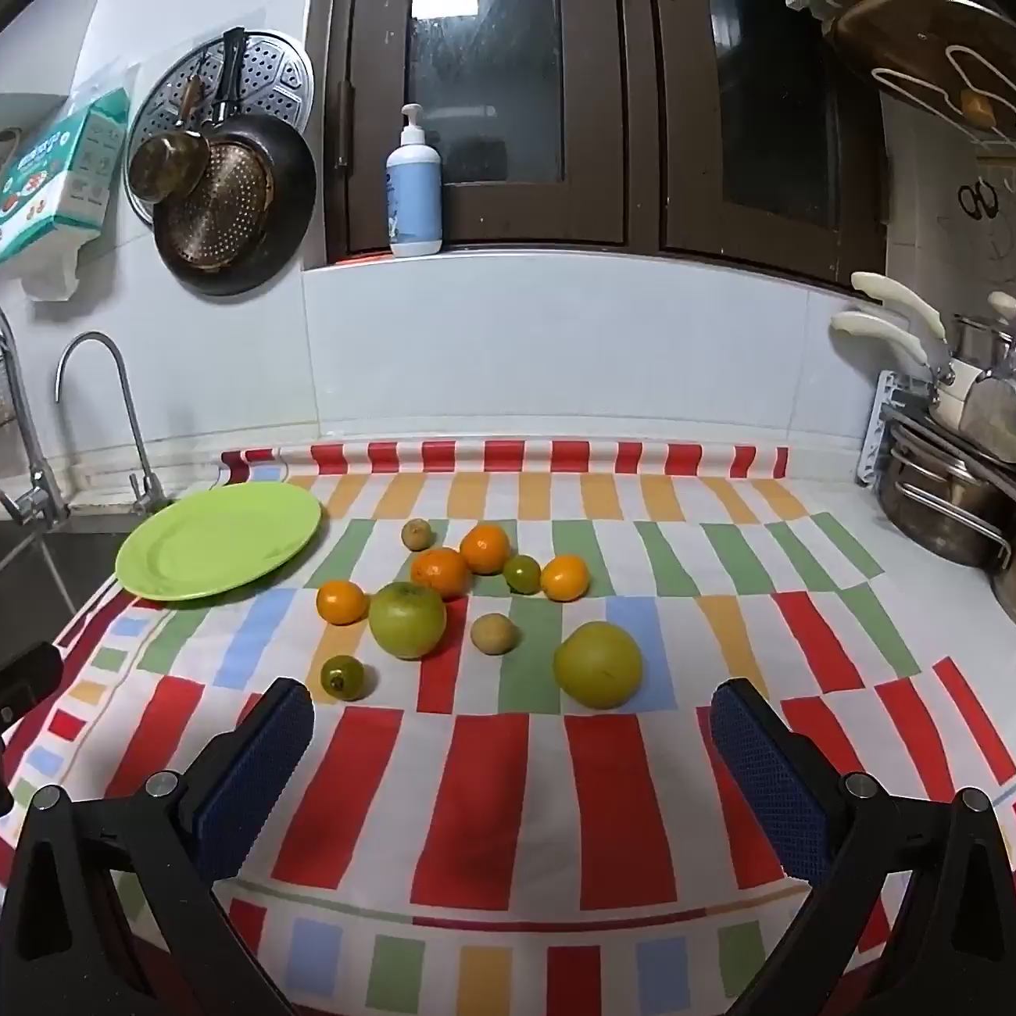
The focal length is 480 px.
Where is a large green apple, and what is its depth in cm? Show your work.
Location: (407, 615)
Edges: (401, 658), (412, 583)
Size in the image = sqrt((412 - 401)^2 + (658 - 583)^2) = 76 px
Real size: about 4.7 cm
Depth = focal length * real size / size in the image = 480 * 4.7 / 76 = 29.7 cm
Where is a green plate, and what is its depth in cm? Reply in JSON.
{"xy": [216, 541], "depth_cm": 41.4}
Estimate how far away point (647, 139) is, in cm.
40.9
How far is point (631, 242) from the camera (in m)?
0.485
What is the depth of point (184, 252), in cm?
38.0
